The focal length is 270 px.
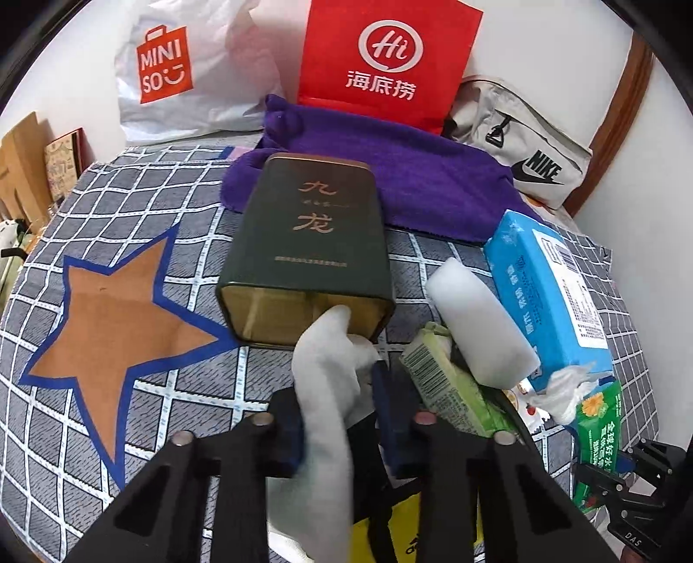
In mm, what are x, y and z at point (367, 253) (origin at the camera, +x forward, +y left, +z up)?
(121, -12, 22)

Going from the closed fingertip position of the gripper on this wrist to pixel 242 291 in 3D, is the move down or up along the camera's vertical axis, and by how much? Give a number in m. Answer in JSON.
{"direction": "up", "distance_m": 0.039}

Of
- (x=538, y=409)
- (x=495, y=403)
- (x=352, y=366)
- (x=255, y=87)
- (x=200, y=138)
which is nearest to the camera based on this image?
(x=352, y=366)

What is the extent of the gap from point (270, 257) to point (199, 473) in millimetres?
88

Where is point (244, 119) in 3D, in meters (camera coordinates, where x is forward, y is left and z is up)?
(0.270, 0.127, 0.235)

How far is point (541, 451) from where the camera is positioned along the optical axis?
13.6cm

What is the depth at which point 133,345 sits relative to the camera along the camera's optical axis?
12.9cm

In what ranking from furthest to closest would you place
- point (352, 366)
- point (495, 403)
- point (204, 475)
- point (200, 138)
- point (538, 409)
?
point (200, 138), point (538, 409), point (495, 403), point (352, 366), point (204, 475)

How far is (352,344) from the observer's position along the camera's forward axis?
10.5 cm

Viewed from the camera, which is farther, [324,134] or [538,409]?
[324,134]

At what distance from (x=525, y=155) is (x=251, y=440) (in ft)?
1.67

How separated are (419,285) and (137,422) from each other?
0.705 ft

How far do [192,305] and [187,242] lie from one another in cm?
6.0

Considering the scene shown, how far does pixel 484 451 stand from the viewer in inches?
2.46

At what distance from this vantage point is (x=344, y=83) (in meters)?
0.28

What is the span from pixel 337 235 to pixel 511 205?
292 millimetres

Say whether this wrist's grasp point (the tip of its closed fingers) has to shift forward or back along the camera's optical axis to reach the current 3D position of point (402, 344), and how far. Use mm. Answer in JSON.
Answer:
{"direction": "forward", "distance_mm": 38}

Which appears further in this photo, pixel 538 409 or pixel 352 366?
pixel 538 409

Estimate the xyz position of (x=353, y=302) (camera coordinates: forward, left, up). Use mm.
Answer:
(112, -5, -1)

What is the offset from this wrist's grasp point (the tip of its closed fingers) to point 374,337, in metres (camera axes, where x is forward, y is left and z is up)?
(0.010, -0.017, 0.015)

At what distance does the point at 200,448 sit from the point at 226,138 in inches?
13.92

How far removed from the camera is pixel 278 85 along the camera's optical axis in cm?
27.7

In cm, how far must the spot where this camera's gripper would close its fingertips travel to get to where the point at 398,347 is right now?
5.2

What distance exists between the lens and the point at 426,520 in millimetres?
43

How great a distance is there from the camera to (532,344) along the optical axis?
161 mm

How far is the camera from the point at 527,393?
0.15 metres

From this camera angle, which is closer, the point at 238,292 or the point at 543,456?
the point at 238,292
